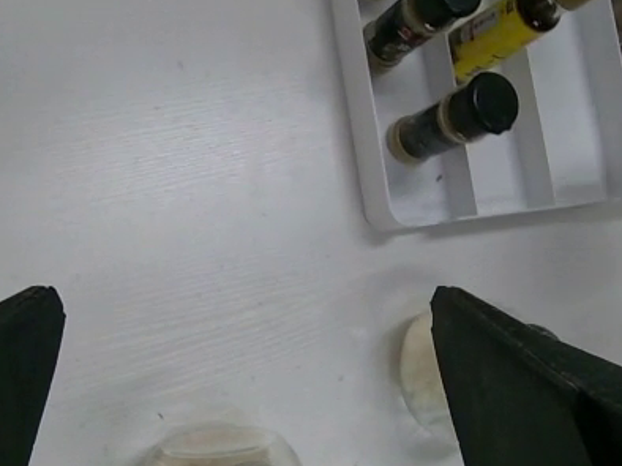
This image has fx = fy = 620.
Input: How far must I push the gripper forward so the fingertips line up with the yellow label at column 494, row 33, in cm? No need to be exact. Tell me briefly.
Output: About 31 cm along the axis.
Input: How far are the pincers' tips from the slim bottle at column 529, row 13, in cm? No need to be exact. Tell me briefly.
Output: Estimated at 36 cm.
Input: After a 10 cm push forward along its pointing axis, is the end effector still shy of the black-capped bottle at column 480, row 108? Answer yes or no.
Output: Yes.
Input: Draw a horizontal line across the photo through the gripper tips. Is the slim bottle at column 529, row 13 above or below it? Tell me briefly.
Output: In the photo, the slim bottle at column 529, row 13 is above the gripper tips.
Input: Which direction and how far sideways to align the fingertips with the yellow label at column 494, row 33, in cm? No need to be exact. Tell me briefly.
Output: 17 cm right.
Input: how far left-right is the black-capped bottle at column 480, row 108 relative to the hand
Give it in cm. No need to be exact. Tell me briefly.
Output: 14 cm right or so.
